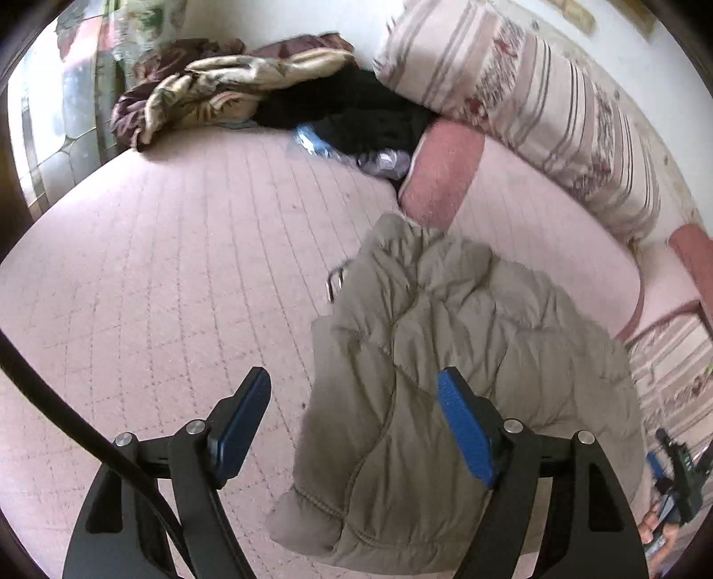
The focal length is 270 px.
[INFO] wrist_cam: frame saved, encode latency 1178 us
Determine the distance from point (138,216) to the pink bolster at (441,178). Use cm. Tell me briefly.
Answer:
The distance of point (138,216) from the pink bolster at (441,178) is about 50.5 cm.
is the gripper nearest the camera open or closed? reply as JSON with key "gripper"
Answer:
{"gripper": "open"}
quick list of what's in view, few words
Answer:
grey-green padded garment, pink quilted surface, striped cushions, pile of clothes, gripper fingers, part of a hand
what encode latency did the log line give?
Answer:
The log line gave an encode latency of 1178 us.
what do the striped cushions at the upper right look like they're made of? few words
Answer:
woven fabric
